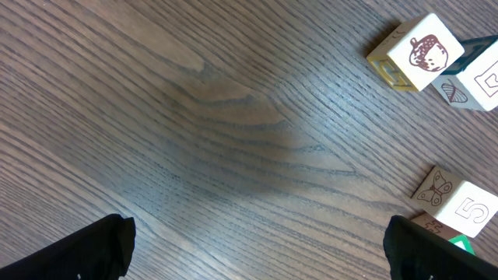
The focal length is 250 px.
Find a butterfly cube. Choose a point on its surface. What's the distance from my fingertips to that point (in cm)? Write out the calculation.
Where the fingertips would meet: pixel (248, 230), depth: about 9.5 cm
Butterfly cube: pixel (457, 202), depth: about 15.8 cm
Ahead = object depth - fingertip depth = 15.8 - 9.5 = 6.3 cm
Right of the fingertips: about 13.2 cm
Down from the fingertips: about 0.5 cm
Total distance = sqrt(ahead^2 + right^2 + down^2) = sqrt(6.3^2 + 13.2^2 + 0.5^2) = 14.6 cm
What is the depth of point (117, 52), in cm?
17.2
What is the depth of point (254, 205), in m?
0.195
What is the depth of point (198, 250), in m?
0.205
